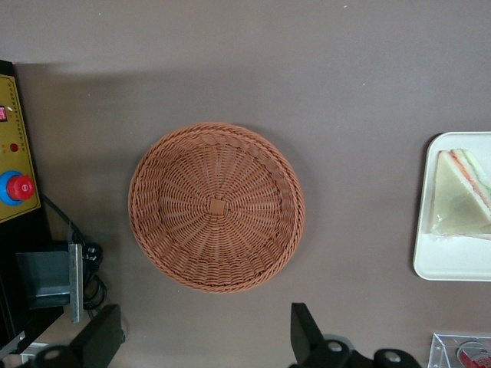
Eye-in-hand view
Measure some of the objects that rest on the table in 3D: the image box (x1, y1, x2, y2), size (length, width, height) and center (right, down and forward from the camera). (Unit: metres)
round wicker basket: [129, 123, 305, 293]; [0.284, 0.281, 0.058]; [-0.048, 0.044, 0.512] m

